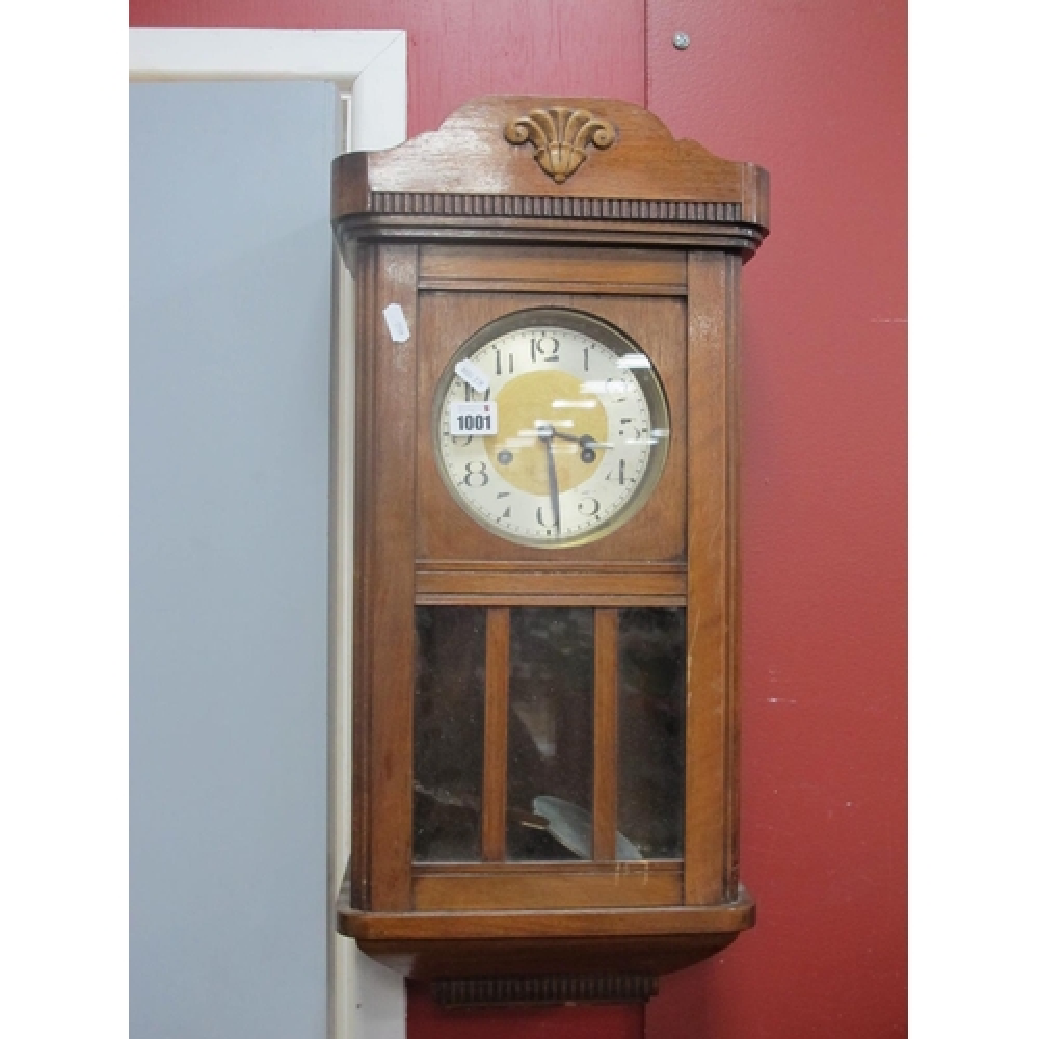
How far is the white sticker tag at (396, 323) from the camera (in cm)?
99.9
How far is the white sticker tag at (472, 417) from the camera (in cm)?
101.7
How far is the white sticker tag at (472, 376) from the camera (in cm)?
101.5
